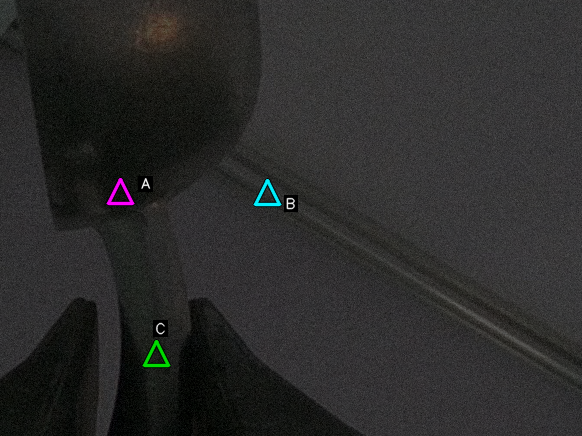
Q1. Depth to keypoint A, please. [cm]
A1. 10 centimeters

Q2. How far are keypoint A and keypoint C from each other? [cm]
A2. 2 centimeters

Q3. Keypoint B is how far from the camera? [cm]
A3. 69 centimeters

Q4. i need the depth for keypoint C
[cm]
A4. 10 centimeters

